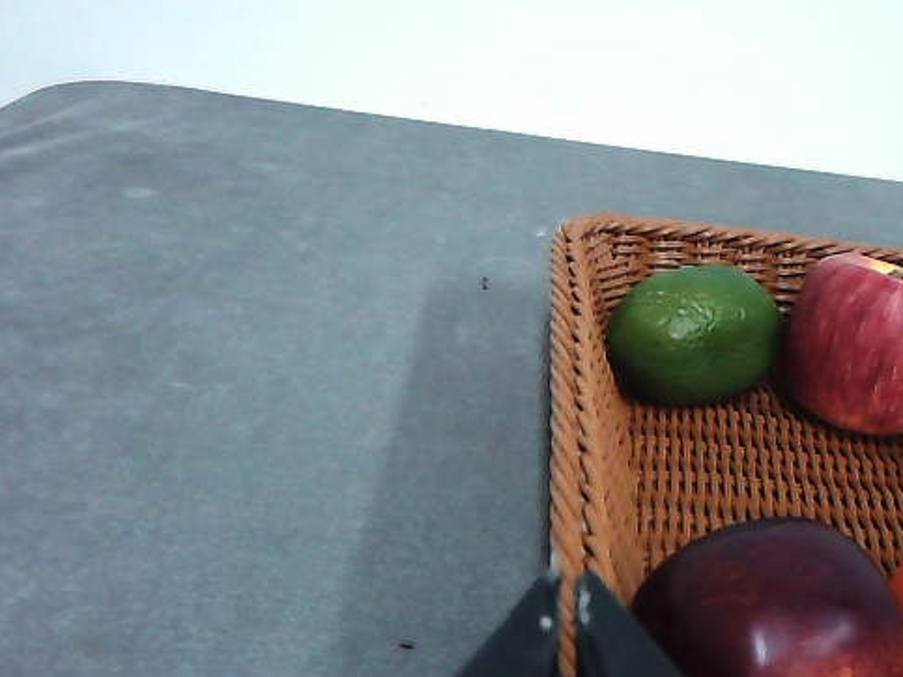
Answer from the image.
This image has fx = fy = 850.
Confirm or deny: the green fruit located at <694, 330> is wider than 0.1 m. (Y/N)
N
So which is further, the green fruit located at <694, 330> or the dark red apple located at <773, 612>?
green fruit
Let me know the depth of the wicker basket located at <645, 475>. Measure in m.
0.323
